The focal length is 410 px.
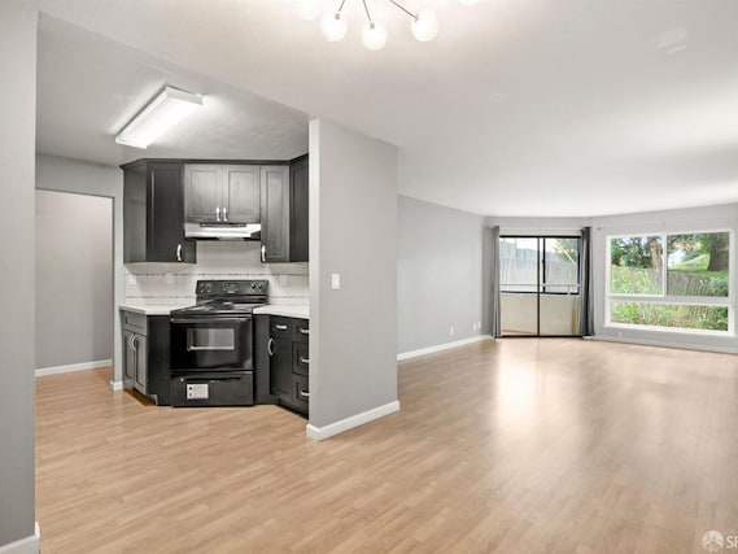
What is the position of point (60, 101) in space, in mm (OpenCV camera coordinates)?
(-2209, -1254, 2959)

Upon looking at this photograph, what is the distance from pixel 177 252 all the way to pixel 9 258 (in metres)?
2.62

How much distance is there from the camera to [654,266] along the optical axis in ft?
24.8

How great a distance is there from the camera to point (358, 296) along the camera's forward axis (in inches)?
136

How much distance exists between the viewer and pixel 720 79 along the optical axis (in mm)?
2515

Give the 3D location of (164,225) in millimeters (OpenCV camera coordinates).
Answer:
(-2169, -549, 4361)

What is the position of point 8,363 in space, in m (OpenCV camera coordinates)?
(-1.57, 0.38, 1.81)

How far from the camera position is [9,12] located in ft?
5.90

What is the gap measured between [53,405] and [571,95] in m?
5.18

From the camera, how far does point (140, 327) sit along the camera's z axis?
4160 mm

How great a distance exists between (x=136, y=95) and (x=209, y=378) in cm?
248

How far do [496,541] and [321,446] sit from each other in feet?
4.74

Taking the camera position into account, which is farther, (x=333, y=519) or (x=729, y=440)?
(x=729, y=440)

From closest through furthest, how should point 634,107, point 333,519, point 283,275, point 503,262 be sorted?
point 333,519 < point 634,107 < point 283,275 < point 503,262

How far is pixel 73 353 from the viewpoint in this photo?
543cm

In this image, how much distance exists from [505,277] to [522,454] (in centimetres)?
614

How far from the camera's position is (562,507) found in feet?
7.37

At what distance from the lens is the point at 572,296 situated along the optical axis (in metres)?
8.41

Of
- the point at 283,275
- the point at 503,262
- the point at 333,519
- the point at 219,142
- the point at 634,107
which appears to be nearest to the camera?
the point at 333,519

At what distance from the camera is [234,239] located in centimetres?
441

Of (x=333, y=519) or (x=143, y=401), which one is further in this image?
(x=143, y=401)

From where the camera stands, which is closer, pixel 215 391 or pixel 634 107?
pixel 634 107

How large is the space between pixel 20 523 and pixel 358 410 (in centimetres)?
220
